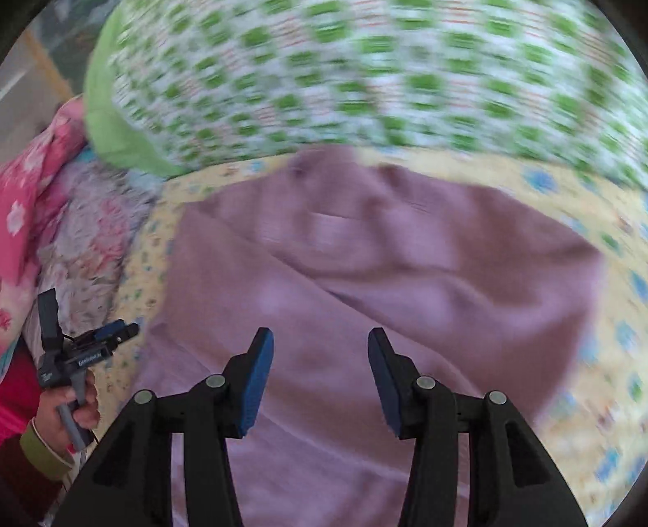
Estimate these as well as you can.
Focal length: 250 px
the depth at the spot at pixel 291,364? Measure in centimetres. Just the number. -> 17.9
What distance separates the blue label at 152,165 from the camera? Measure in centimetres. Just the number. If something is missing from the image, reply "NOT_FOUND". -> NOT_FOUND
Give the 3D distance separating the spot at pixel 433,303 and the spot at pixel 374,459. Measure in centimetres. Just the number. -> 11.9
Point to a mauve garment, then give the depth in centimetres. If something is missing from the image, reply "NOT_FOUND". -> 363,265, 21.4 cm
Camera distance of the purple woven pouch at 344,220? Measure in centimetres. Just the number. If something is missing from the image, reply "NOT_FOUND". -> NOT_FOUND
